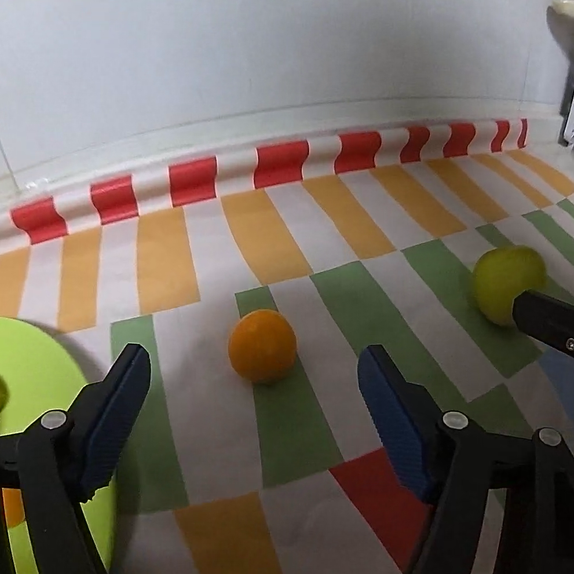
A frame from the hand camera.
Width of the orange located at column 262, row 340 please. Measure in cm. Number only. 3.2
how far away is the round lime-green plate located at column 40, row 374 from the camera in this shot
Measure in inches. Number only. 6.3
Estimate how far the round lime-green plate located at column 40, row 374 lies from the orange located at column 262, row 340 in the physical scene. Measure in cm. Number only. 12.1
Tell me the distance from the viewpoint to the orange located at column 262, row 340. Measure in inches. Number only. 6.2
